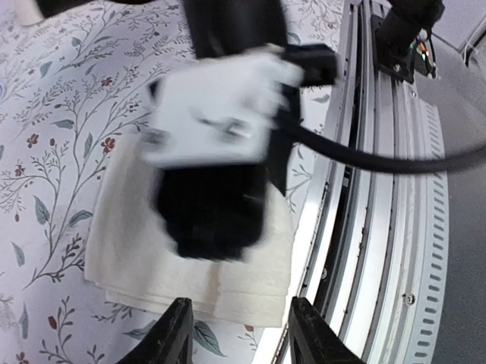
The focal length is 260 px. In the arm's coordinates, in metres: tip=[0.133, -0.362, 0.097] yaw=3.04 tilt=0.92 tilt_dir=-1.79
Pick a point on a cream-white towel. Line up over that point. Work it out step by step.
Cream-white towel: at (132, 261)
Spot straight below the gripper: (228, 305)
Offset right in the image ≈ -0.069 m
Offset up in the image ≈ 0.028 m
Image right, in the arm's axes = (cos(yaw), sin(yaw)) = (cos(3.04), sin(3.04)) = (-0.995, 0.101)
Image up, in the arm's axes = (-sin(yaw), cos(yaw)) = (-0.101, -0.995)
Move = offset right × image right + offset up × image up = -0.069 × (-0.995, 0.101) + 0.028 × (-0.101, -0.995) = (0.066, -0.035) m
Target = tip + move = (0.133, -0.362) + (0.066, -0.035) = (0.199, -0.397) m
Distance to move = √(0.066² + (-0.035)²) = 0.075 m
Lined up before moving (within 0.02 m)? 0.075 ≥ 0.02, so no
